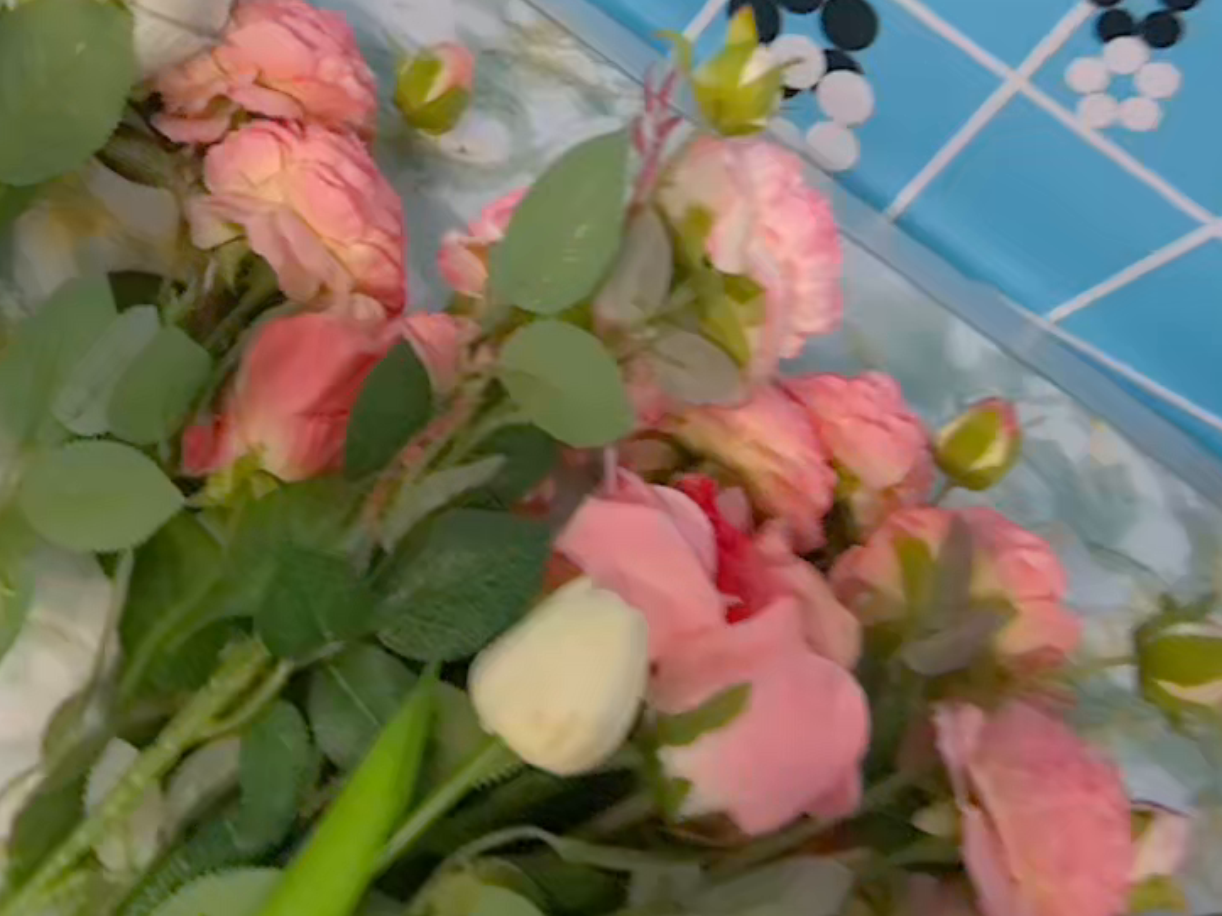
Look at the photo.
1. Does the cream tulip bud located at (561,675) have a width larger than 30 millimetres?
yes
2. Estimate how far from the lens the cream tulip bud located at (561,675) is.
272 millimetres
